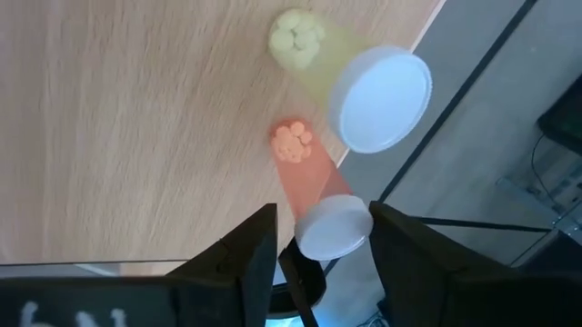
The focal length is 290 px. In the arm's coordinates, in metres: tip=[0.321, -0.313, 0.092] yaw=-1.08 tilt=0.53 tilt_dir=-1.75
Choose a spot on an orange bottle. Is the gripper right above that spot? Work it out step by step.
Orange bottle: at (315, 196)
Going straight down, the gripper lands at: (322, 214)
Offset right in the image ≈ -0.002 m
Offset up in the image ≈ 0.008 m
Image right, in the arm's axes = (cos(yaw), sin(yaw)) = (cos(-1.08), sin(-1.08)) = (0.471, -0.882)
Image up, in the arm's axes = (-sin(yaw), cos(yaw)) = (0.882, 0.471)
Move = offset right × image right + offset up × image up = -0.002 × (0.471, -0.882) + 0.008 × (0.882, 0.471) = (0.006, 0.006) m
Target = tip + move = (0.321, -0.313) + (0.006, 0.006) = (0.327, -0.307) m
Distance to move = √(0.006² + 0.006²) = 0.008 m
Lined up (within 0.02 m)? 0.008 < 0.02, so yes
